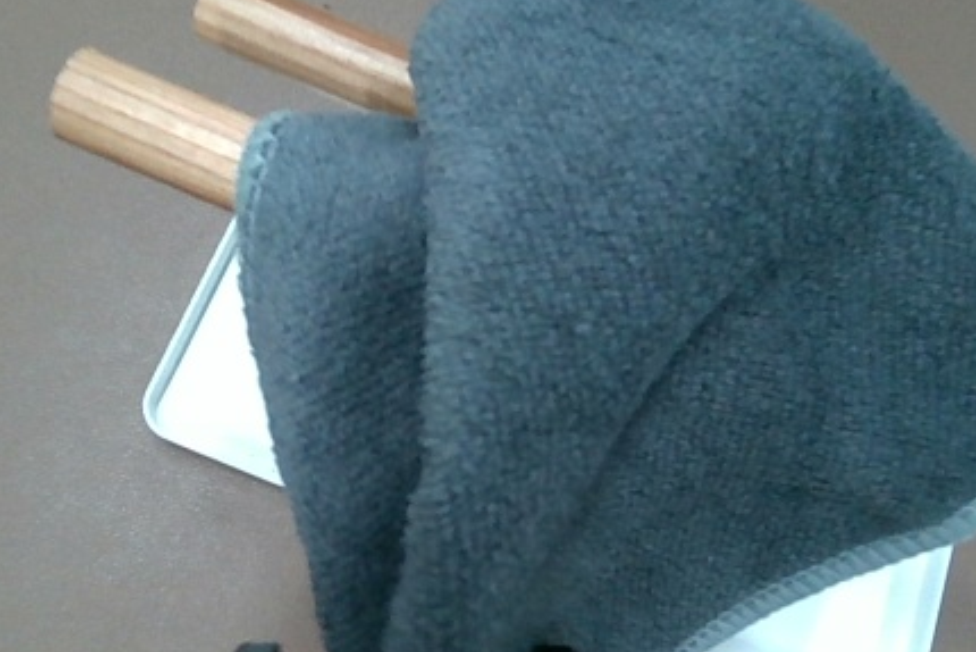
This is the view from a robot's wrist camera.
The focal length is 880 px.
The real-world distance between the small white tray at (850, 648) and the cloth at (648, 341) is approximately 0.183 m.
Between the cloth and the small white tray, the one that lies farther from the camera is the small white tray.
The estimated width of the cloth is 0.107 m.
